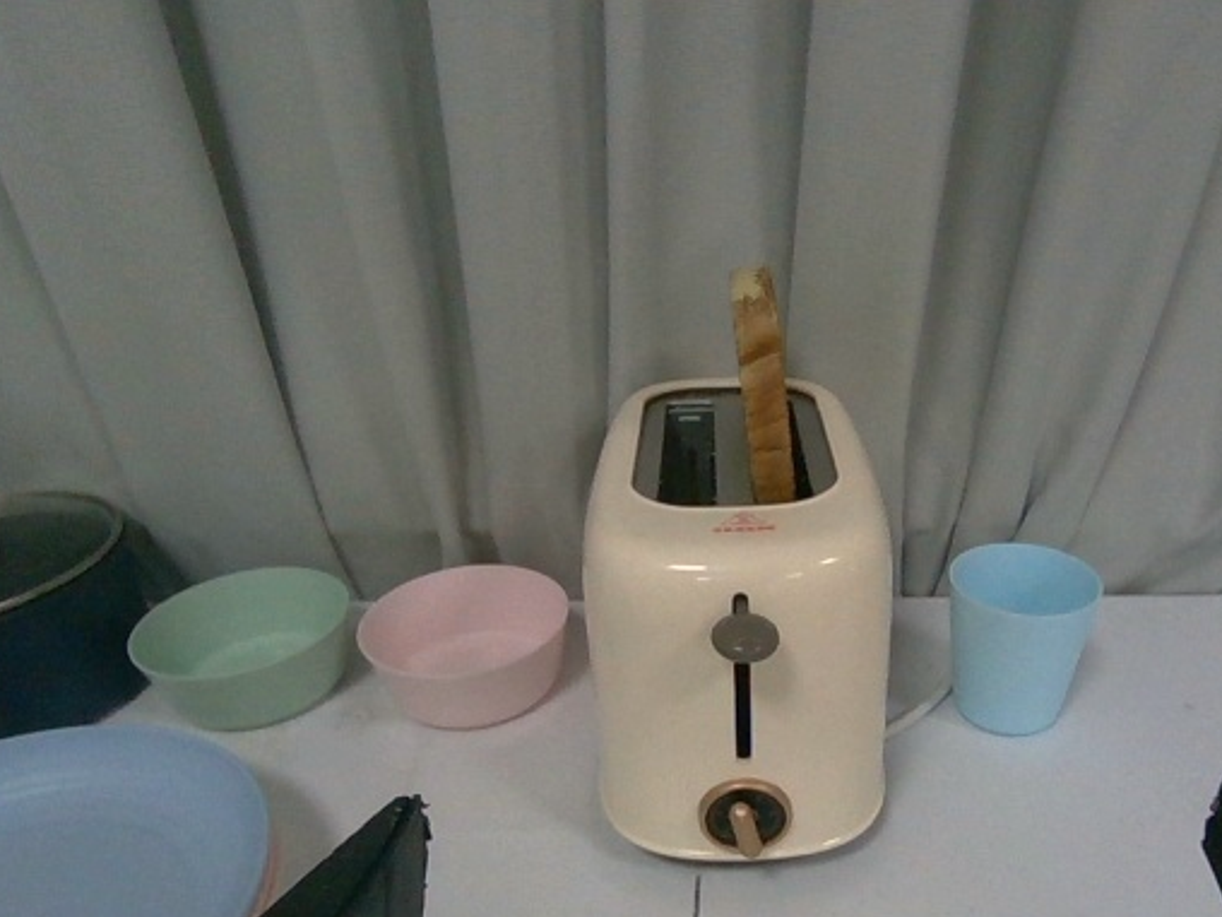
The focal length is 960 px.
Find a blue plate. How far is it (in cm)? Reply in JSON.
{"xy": [99, 853], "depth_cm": 44.1}
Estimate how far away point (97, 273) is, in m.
0.501
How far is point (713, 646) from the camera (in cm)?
34.2
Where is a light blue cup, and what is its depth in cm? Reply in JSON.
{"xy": [997, 634], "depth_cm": 47.5}
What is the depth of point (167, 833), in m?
0.447
